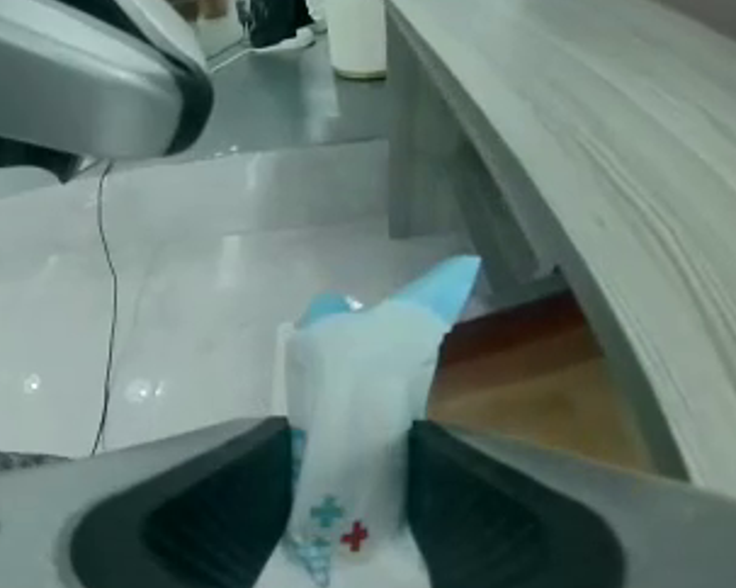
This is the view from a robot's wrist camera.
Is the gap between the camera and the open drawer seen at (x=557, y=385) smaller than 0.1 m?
nope

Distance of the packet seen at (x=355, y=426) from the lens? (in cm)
Close to 9.4 cm.

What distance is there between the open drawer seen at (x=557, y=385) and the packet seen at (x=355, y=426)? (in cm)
About 16.7 cm apart.

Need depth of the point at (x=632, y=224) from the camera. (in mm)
It's roughly 102 mm from the lens.

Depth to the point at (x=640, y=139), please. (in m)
Looks like 0.130 m.

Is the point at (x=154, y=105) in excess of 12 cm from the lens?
nope

